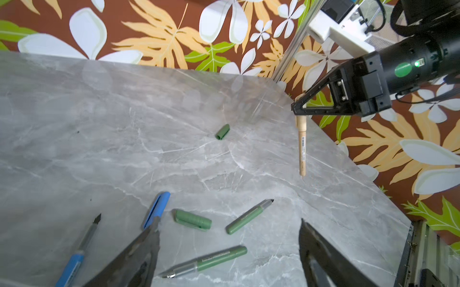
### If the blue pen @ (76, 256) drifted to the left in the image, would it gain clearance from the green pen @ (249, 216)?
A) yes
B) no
A

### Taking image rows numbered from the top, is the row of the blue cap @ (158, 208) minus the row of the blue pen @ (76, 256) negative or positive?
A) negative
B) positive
A

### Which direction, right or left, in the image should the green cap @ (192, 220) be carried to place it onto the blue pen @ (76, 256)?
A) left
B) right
A

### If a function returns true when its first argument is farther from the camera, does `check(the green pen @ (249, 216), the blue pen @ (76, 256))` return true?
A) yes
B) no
A

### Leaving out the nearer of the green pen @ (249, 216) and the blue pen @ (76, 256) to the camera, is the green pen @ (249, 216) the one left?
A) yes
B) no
A

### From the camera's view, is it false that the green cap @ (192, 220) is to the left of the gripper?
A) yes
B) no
B

